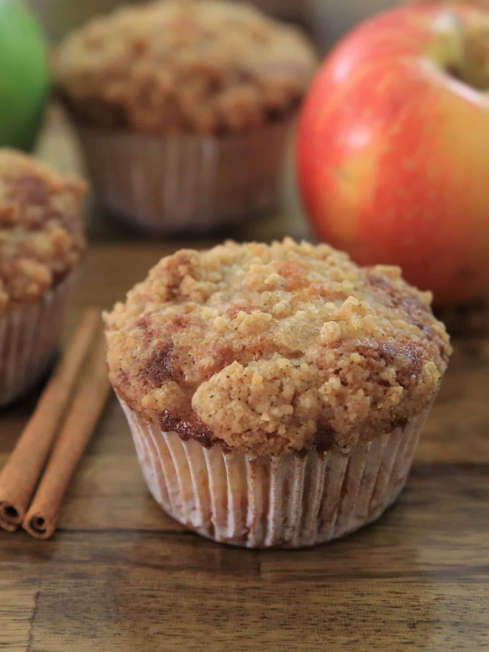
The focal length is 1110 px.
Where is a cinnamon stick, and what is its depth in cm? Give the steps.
Pixel: (69, 445)
Edge pixels: (36, 537), (104, 343)
Apparent span = √((104 − 36)² + (537 − 343)²) = 206 px
Actual span ≈ 5.0 cm
Distance from the camera = focal length × actual span ÷ apparent span = 1110 × 5.0 ÷ 206 = 26.9 cm
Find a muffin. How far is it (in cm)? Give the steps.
Pixel: (274, 387)
Edge pixels: (109, 371), (430, 403)
Apparent span = √((430 − 109)² + (403 − 371)²) = 323 px
Actual span ≈ 6.8 cm
Distance from the camera = focal length × actual span ÷ apparent span = 1110 × 6.8 ÷ 323 = 23.4 cm
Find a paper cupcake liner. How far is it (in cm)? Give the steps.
Pixel: (275, 485)
Edge pixels: (147, 483), (403, 485)
Apparent span = √((403 − 147)² + (485 − 483)²) = 256 px
Actual span ≈ 5.5 cm
Distance from the camera = focal length × actual span ÷ apparent span = 1110 × 5.5 ÷ 256 = 23.8 cm
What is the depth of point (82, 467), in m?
0.270
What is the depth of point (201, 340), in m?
0.235
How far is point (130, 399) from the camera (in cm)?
23.5
